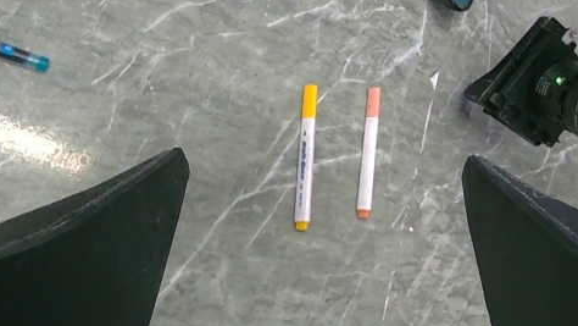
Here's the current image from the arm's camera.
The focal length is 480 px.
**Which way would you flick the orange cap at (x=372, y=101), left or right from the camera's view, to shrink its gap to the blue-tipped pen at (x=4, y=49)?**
Left.

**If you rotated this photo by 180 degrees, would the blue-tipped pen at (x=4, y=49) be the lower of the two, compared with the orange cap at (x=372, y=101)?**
Yes.

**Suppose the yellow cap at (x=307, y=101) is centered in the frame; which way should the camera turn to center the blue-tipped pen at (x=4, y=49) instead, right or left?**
Left.

